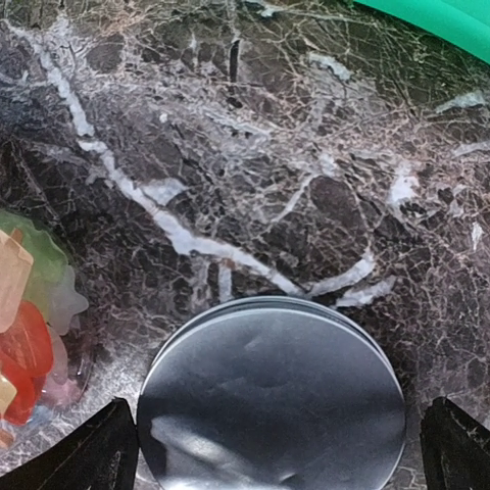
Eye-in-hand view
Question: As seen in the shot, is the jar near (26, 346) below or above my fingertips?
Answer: In the shot, the jar near (26, 346) is above the fingertips.

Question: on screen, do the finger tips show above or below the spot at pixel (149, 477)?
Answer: In the picture, the finger tips are above the spot at pixel (149, 477).

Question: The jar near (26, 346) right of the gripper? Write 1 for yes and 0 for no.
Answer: 0

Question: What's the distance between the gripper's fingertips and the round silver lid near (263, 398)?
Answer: 12 mm from the fingertips.

